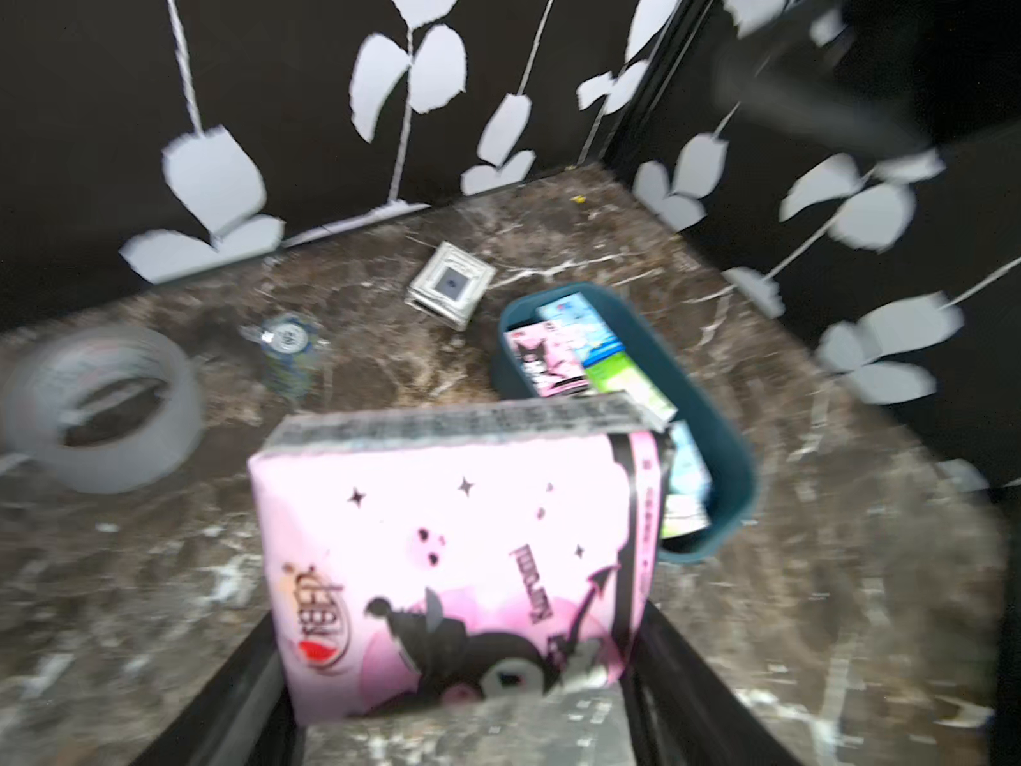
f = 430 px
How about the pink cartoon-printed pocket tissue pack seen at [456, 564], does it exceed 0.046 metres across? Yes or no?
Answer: Yes
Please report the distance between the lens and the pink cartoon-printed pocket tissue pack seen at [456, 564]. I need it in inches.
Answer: 2.7
